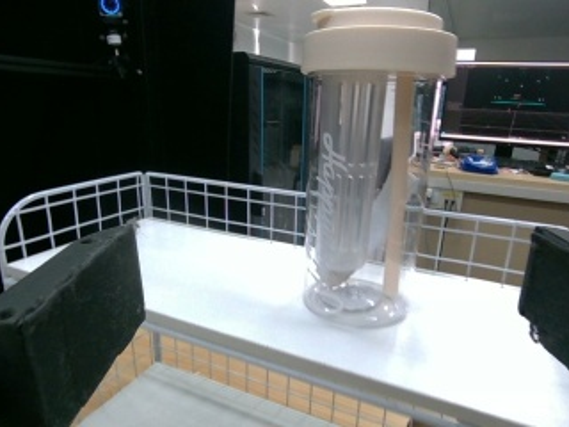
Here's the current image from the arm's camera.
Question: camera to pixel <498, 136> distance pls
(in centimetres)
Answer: 173.3 centimetres.

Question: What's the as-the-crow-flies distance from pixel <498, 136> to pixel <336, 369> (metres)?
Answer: 1.862 metres.

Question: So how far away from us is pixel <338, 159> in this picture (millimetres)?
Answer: 213 millimetres.

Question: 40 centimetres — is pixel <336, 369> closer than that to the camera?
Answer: Yes.

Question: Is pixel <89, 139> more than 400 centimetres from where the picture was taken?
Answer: No.

